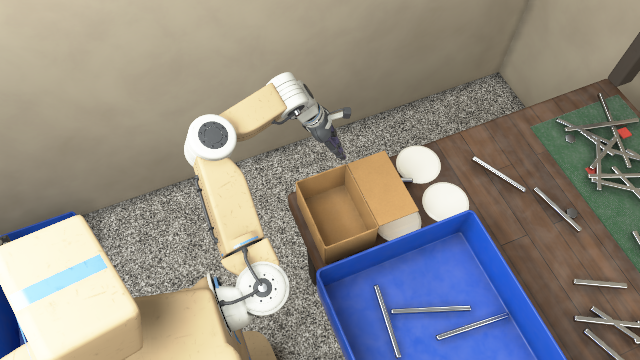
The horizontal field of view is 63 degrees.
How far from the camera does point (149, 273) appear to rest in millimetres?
2211

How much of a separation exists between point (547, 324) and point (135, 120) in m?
1.557

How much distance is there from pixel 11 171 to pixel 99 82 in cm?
53.5

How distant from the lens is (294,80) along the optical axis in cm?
107.5

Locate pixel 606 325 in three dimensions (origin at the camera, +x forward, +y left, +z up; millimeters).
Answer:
(1363, -752, -382)

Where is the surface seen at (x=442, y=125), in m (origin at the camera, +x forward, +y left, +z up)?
(2.582, -0.610, 0.271)

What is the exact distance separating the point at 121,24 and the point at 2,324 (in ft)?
4.094

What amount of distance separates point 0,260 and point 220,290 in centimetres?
34.3

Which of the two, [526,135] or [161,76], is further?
[161,76]

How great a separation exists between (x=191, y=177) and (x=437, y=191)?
1.285m

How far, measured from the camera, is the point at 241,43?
1.860 metres

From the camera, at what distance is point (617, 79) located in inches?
67.31

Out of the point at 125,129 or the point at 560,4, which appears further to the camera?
the point at 560,4

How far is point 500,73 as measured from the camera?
2.722m

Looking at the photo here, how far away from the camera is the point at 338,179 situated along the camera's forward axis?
1544 millimetres

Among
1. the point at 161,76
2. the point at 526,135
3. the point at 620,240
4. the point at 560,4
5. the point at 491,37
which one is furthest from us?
the point at 491,37

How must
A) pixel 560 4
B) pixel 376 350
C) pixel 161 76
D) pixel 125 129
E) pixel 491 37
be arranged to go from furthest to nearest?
1. pixel 491 37
2. pixel 560 4
3. pixel 125 129
4. pixel 161 76
5. pixel 376 350

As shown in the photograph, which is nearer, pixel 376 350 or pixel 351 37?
pixel 376 350

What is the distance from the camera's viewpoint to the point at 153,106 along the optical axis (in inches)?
76.66

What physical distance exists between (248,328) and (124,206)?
0.820 meters

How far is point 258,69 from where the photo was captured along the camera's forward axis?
200.5cm

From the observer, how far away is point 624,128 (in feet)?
5.488

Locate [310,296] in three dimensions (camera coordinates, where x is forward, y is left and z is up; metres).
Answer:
(2.156, 0.039, -0.484)
